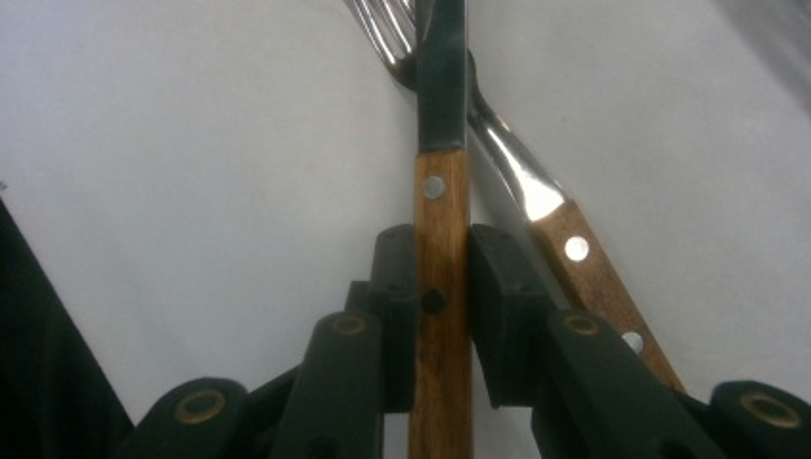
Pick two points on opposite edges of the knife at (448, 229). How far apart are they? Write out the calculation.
Physical span: about 1.1 cm
Endpoints: (416, 229), (467, 229)
Apparent span = 467 - 416 = 51 px
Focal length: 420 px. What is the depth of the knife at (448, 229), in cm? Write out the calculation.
Depth = focal length * physical span / apparent span = 420 * 1.1 / 51 = 9.1 cm
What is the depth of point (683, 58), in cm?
12.9
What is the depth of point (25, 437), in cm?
12.1
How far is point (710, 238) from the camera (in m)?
0.12
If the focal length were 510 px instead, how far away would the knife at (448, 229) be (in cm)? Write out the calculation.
Depth = focal length * physical span / apparent span = 510 * 1.1 / 51 = 11.0 cm
